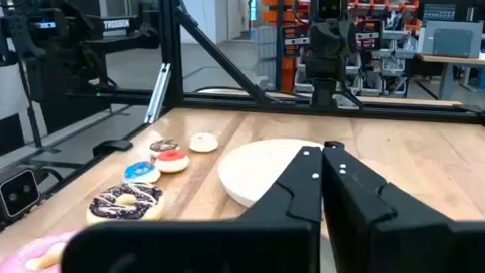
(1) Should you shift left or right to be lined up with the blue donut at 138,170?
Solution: left
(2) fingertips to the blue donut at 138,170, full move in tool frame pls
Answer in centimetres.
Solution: left 22.4 centimeters, down 20.2 centimeters and forward 29.8 centimeters
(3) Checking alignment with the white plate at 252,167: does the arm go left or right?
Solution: left
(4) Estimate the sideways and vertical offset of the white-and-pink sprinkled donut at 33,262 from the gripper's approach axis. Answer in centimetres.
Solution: left 23.3 centimeters and down 17.7 centimeters
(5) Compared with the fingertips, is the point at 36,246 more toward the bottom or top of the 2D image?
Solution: bottom
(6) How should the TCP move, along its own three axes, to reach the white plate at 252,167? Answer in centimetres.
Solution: left 6.8 centimeters, down 22.2 centimeters and forward 33.8 centimeters
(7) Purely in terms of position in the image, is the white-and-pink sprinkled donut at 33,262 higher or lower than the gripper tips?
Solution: lower
